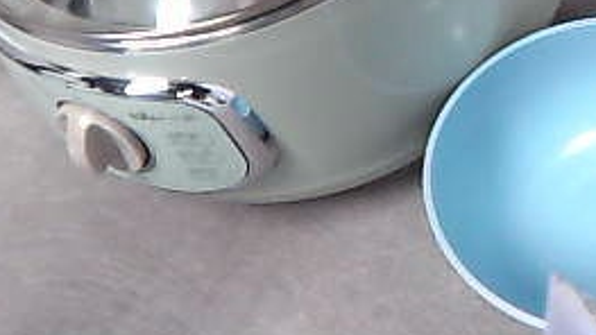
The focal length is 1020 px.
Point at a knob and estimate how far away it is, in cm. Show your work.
Location: (103, 143)
Edge pixels: (60, 124), (145, 166)
Size in the image = √((145 - 60)² + (166 - 124)²) = 95 px
True size ≈ 3.5 cm
Depth = focal length · true size / size in the image = 1020 · 3.5 / 95 = 37.6 cm
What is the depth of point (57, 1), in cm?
42.0
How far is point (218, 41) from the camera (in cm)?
32.7
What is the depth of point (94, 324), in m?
0.444
